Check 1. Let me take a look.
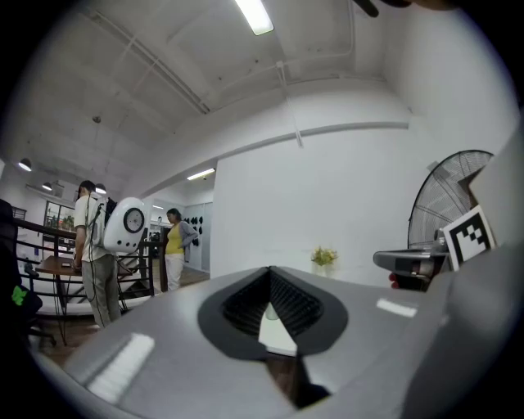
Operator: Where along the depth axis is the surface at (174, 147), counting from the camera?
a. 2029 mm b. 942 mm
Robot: a.
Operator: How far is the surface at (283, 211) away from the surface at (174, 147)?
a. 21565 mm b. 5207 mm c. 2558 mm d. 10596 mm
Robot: c.
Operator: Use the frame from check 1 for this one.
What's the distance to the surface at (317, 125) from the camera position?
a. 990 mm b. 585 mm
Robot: a.
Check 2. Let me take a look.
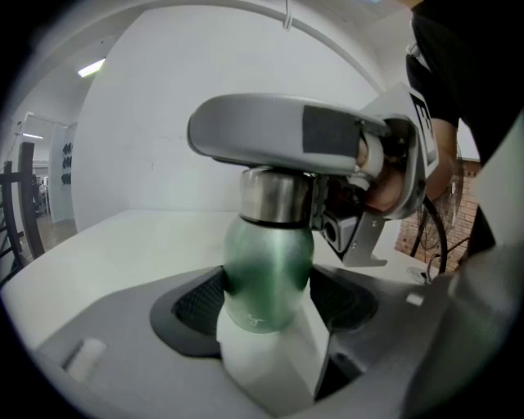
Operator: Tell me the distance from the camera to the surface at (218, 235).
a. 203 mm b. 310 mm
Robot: b.
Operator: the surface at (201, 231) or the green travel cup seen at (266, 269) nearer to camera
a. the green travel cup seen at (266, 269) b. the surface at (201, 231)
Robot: a.
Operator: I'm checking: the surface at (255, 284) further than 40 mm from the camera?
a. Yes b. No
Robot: a.
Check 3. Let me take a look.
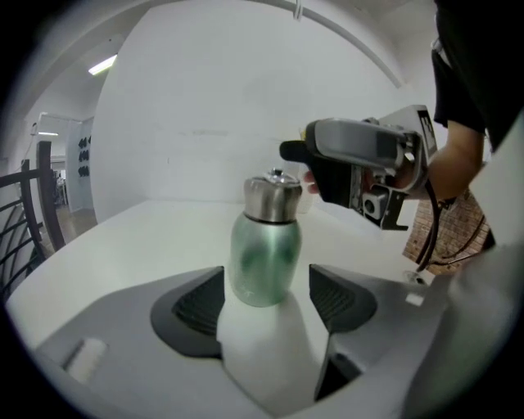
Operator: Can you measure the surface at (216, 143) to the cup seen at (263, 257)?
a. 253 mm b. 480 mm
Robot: b.
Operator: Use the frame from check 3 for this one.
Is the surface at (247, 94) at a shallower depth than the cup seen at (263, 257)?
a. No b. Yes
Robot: a.
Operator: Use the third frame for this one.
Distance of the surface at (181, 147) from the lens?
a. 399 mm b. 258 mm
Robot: a.
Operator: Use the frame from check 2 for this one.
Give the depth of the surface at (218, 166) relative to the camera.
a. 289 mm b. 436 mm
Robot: b.
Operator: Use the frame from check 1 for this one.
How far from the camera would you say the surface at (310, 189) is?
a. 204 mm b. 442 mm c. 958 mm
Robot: c.
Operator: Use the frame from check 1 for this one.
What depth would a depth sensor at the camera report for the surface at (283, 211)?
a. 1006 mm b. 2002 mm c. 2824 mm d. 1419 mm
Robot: a.
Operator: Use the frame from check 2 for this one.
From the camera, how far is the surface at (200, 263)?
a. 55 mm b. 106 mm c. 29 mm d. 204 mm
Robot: d.
